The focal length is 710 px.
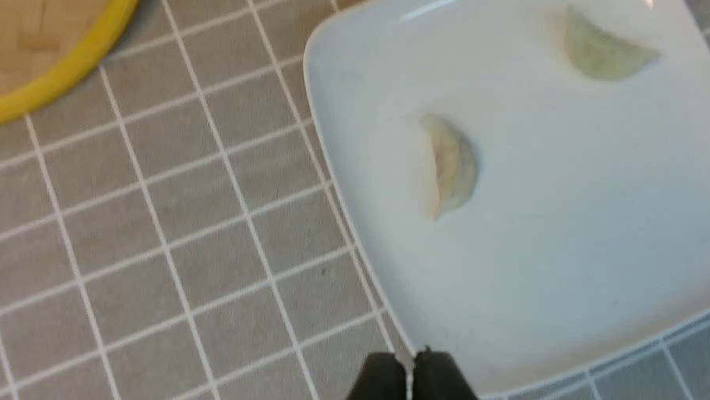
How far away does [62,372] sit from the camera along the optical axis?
0.38 metres

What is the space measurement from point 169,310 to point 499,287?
0.18m

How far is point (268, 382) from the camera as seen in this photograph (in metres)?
0.38

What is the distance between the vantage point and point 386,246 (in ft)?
1.30

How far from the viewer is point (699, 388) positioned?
1.259ft

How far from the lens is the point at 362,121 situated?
417 mm

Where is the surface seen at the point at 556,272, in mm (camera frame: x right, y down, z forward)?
(114, 41, 396)

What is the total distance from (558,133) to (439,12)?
4.06 inches

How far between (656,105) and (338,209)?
0.664 ft

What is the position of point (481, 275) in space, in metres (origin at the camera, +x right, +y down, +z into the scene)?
(0.071, 0.042, 0.395)

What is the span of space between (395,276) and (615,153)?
152 mm

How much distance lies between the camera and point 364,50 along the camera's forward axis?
42.4 cm

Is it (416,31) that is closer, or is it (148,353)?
(148,353)

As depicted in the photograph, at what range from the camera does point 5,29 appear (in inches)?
16.85

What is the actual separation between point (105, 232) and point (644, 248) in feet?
1.00

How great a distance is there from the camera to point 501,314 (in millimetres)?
389

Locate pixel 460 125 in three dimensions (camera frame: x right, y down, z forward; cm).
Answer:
(6.3, -4.4, 41.9)

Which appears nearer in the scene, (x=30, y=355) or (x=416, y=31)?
(x=30, y=355)

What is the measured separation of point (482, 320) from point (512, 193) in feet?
0.25

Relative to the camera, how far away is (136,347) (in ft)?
1.27

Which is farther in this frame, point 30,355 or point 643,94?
point 643,94
